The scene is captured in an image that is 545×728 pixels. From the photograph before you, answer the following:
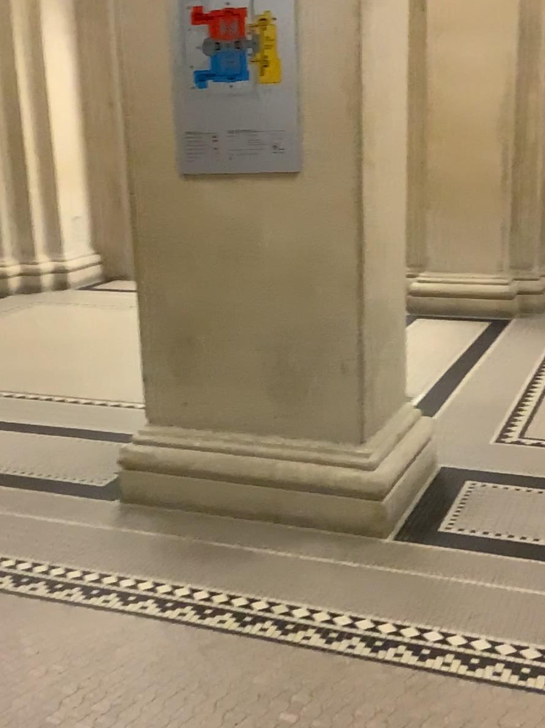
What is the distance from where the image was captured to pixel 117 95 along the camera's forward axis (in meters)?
3.29

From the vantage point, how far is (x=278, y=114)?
306 centimetres

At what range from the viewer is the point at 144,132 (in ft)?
10.7

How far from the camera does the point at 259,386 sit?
3330 mm

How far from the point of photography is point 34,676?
2450 millimetres

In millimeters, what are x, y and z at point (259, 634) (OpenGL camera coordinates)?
(-35, -726, -2625)

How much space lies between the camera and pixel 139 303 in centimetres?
341

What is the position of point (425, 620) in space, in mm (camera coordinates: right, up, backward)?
(416, -699, -2675)

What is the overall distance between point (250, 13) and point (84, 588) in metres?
1.82

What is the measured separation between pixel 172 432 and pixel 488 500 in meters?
1.15

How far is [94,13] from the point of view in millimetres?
3327

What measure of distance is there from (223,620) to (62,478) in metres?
1.34

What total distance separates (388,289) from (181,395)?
0.82m

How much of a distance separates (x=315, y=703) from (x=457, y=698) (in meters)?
0.34

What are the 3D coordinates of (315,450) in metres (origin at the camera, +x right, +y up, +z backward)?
(0.14, -0.29, -3.31)

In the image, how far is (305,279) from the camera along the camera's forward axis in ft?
10.4

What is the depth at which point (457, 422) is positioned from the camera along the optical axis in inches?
169
